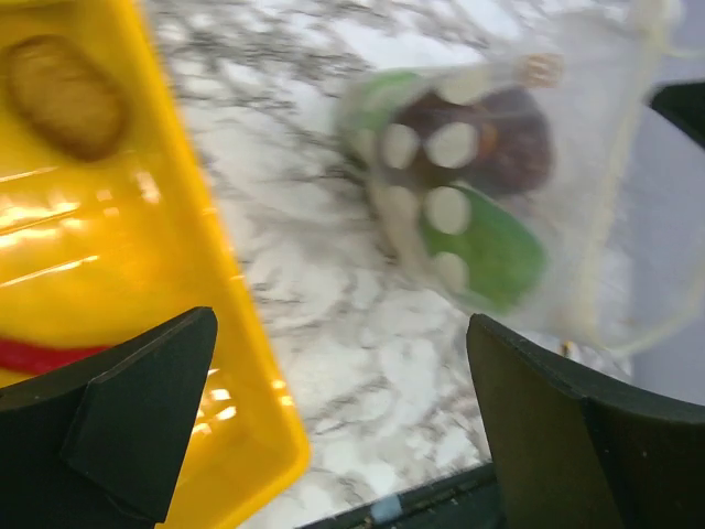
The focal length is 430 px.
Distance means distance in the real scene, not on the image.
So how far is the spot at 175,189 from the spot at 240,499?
20.2 centimeters.
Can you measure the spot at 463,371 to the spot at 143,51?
41.8 centimeters.
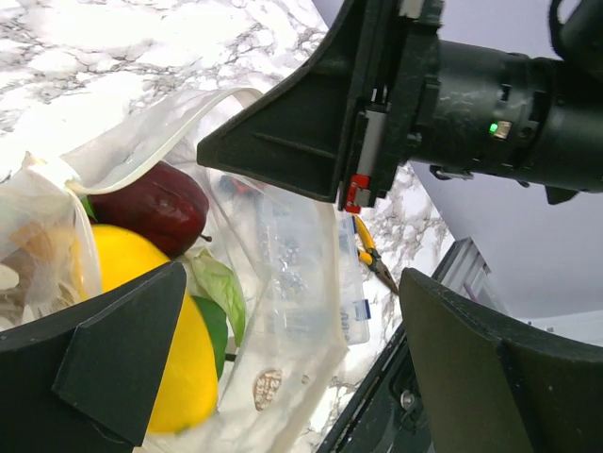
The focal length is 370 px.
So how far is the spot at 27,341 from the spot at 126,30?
47.7 centimeters.
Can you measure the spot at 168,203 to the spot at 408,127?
17.6 centimeters.
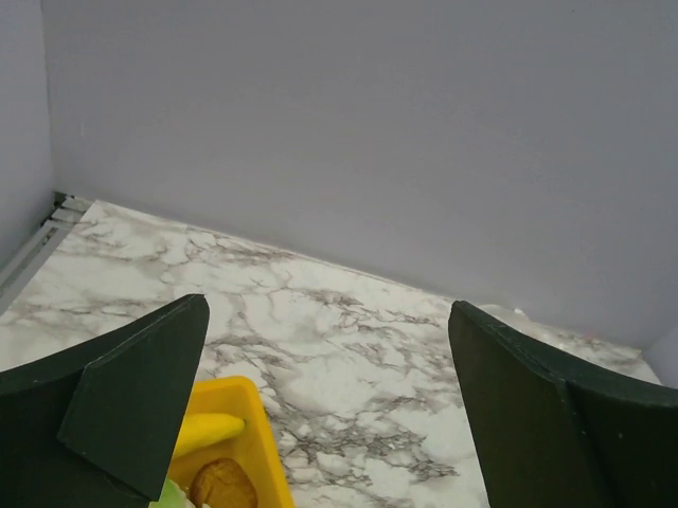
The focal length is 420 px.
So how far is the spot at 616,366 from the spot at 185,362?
94.2 centimeters.
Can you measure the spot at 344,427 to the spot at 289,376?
9.2 centimeters.
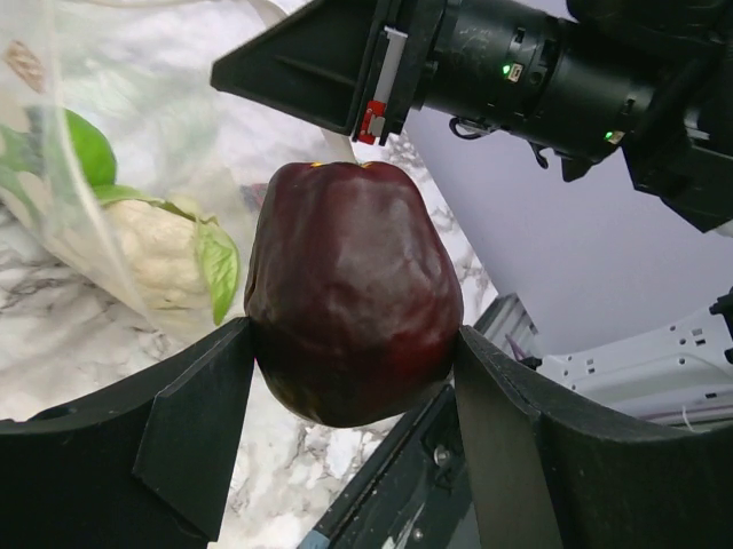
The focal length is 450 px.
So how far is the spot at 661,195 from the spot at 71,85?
48.1 centimeters.
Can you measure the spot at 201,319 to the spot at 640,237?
66.4 centimeters.
